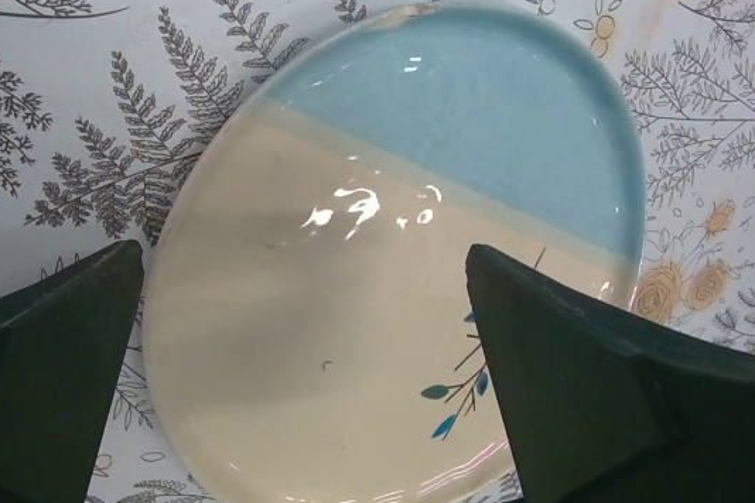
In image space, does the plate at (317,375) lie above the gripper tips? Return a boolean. False
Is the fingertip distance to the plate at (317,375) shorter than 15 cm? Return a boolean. True
